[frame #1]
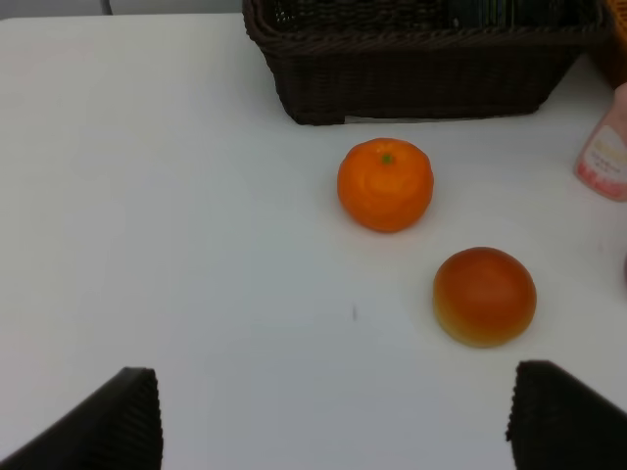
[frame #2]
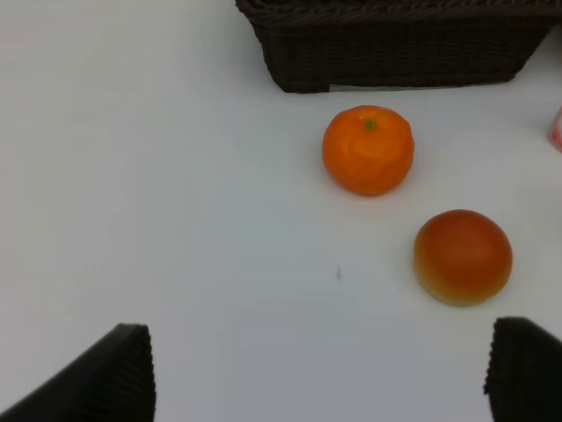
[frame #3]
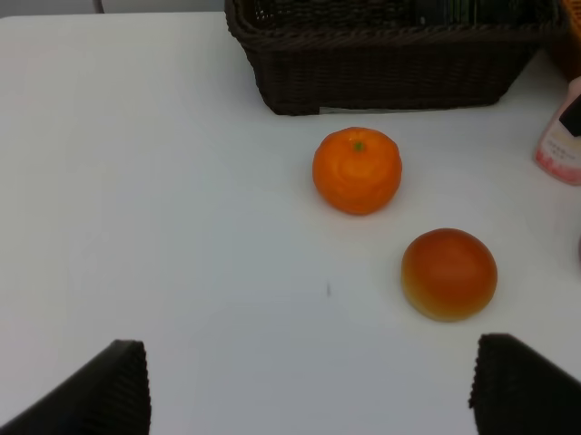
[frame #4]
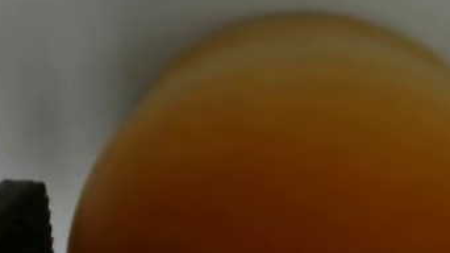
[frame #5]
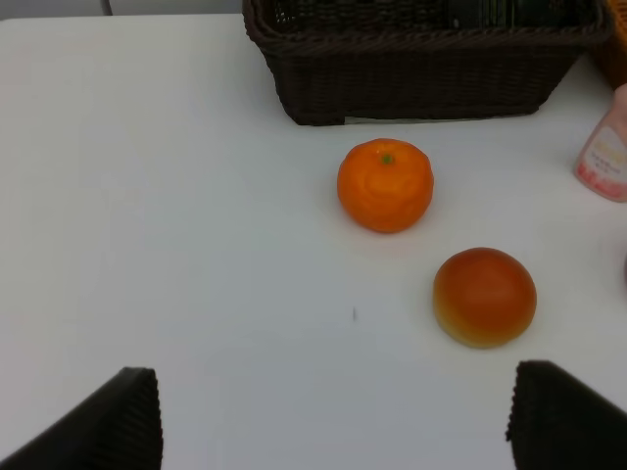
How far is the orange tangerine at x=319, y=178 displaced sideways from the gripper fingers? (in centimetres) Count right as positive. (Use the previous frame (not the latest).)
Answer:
0.2
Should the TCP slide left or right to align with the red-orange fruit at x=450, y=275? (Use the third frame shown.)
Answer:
right
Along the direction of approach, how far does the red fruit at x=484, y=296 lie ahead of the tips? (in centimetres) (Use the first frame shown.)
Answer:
21.0
